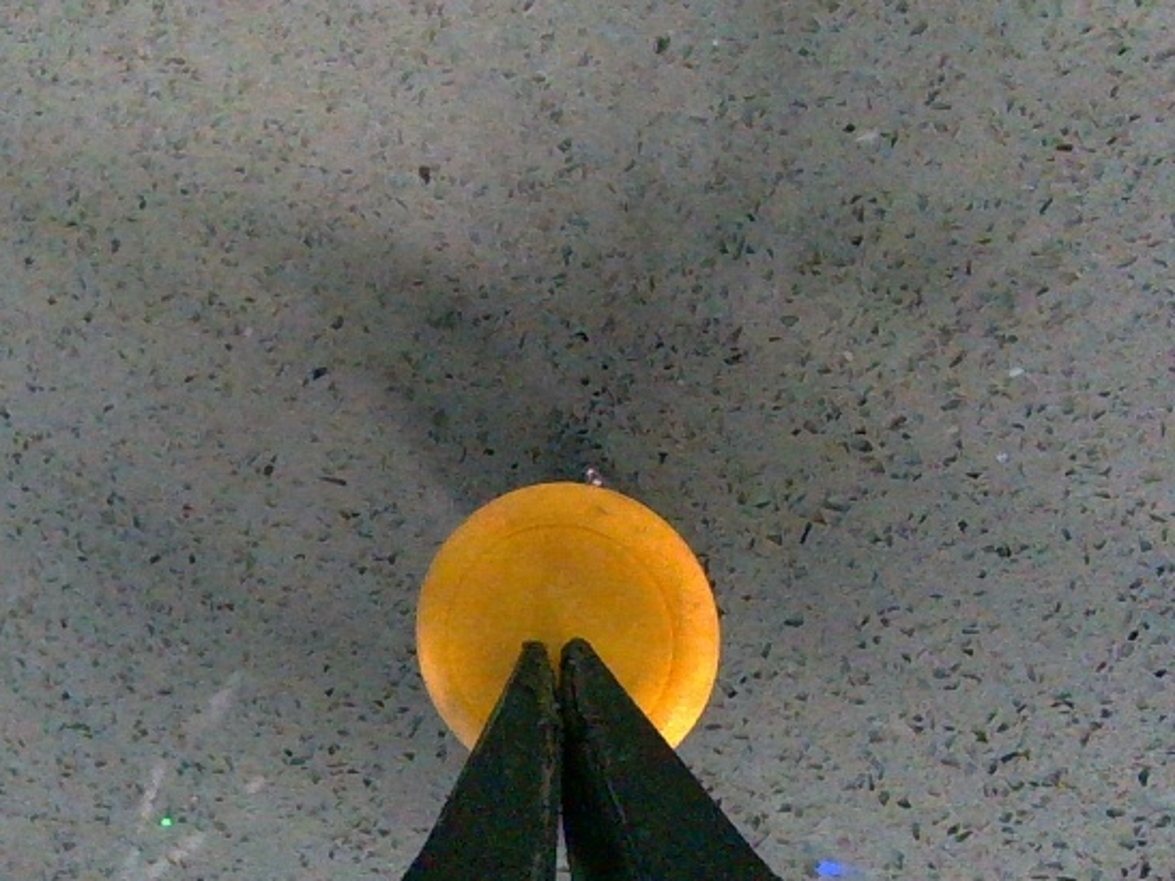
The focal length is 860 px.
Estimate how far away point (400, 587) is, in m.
0.186
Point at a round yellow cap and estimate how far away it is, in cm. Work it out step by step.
Pixel: (566, 570)
Edges: (417, 614), (718, 614)
Apparent span = 718 − 417 = 301 px
True span ≈ 3.7 cm
Distance = focal length × true span / apparent span = 860 × 3.7 / 301 = 10.6 cm
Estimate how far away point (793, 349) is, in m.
0.170
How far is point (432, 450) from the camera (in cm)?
18.6
